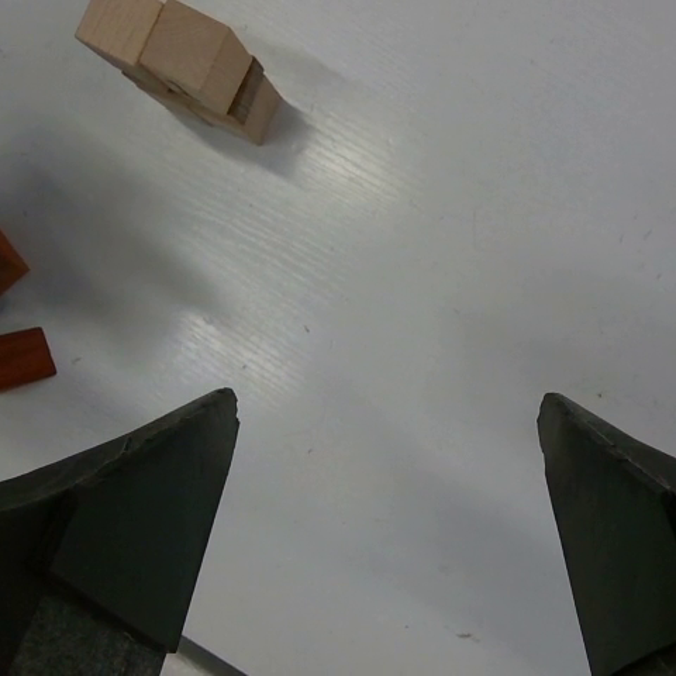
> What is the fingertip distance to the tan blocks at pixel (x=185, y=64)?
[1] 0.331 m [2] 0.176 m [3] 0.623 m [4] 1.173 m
2
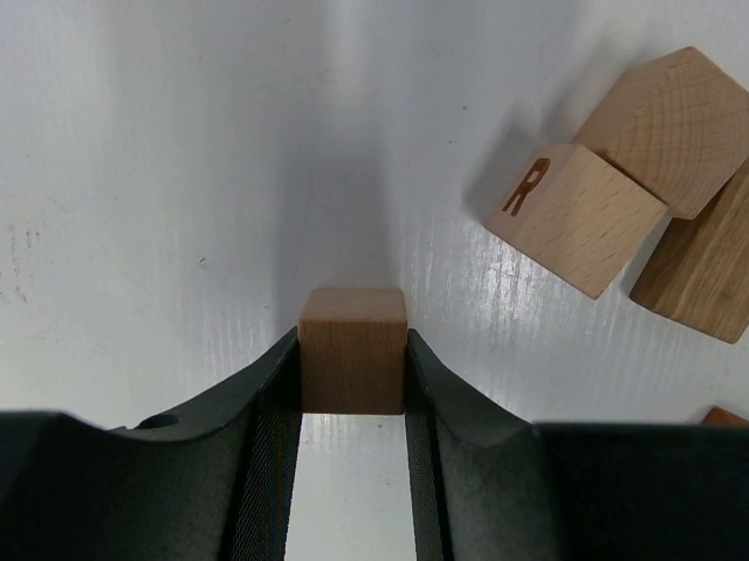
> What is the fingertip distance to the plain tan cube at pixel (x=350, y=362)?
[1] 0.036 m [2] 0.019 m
2
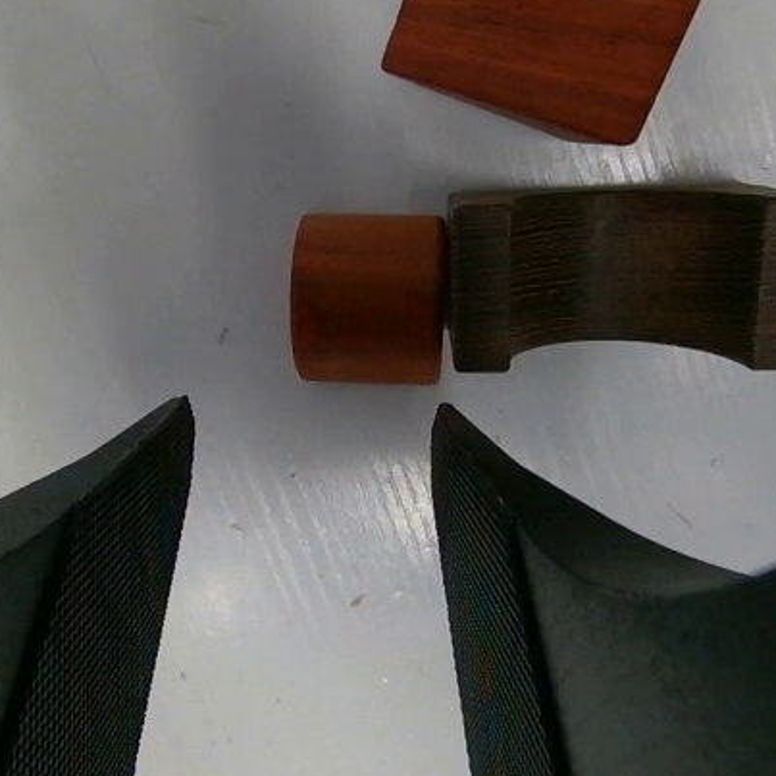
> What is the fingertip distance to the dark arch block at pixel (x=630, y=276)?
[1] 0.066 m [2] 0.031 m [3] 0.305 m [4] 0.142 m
1
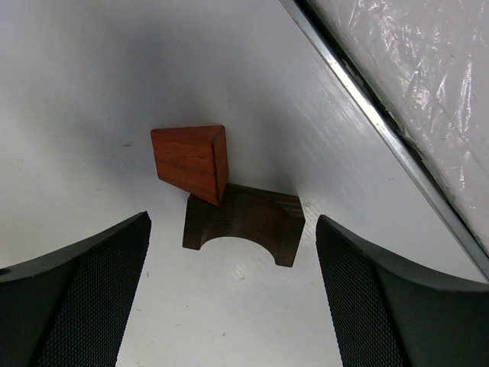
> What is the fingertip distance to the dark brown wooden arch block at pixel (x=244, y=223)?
0.020 m
